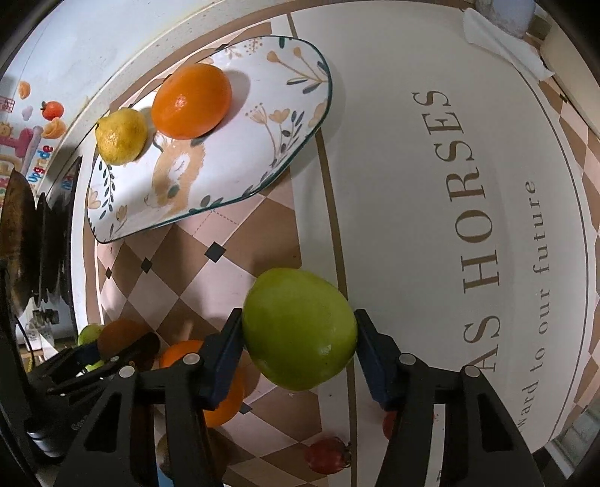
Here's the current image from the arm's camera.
Which sits in front relative to the camera, the spot at pixel (423, 112) or the spot at pixel (225, 433)? The spot at pixel (423, 112).
The spot at pixel (231, 214) is how far from the camera? Use metres. Round it. 0.15 m.
What depth would a depth sensor at the camera report for the spot at pixel (233, 239)? Use metres. Round it. 0.15 m.
Which is at less depth: the spot at pixel (247, 329) or the spot at pixel (174, 293)? The spot at pixel (247, 329).
What's the spatial distance between the spot at pixel (225, 433) and the spot at pixel (423, 112)? Use metres. Round it. 0.30 m.
Give me the range from the camera to the spot at pixel (245, 245). Use metres. Round it. 0.15 m.
